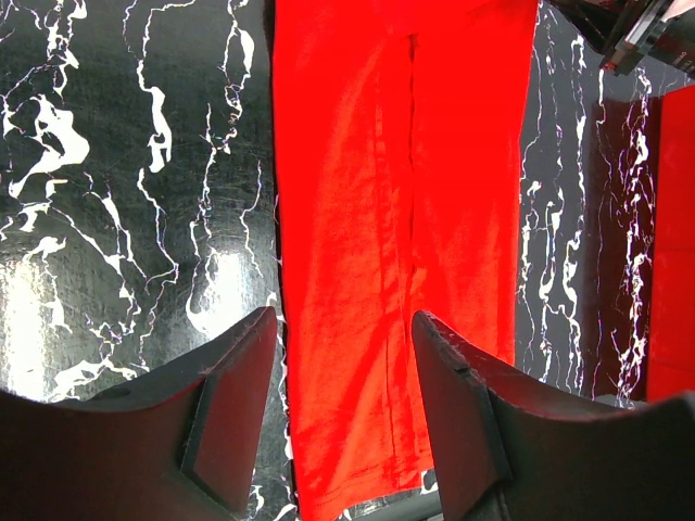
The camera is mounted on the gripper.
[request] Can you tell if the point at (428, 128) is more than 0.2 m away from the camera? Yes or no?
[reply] yes
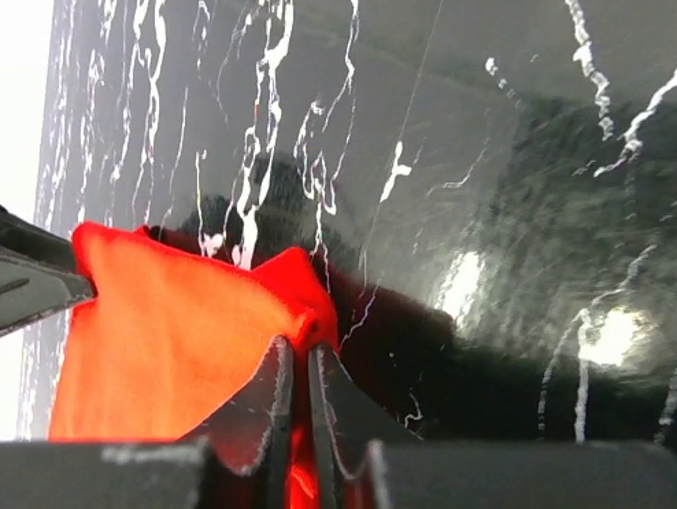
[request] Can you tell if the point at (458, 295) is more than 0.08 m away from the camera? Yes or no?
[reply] yes
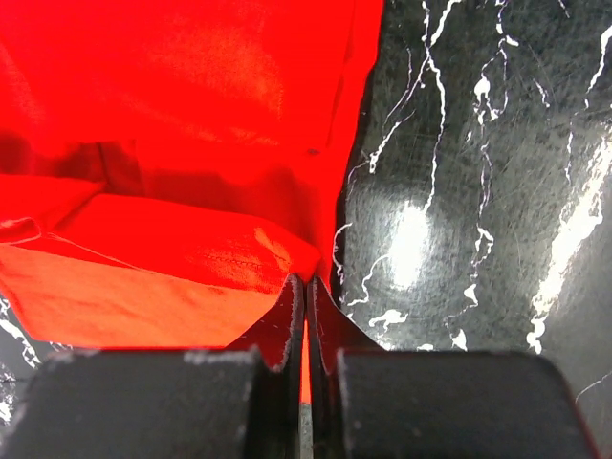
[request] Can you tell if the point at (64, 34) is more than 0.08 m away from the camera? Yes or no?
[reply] yes
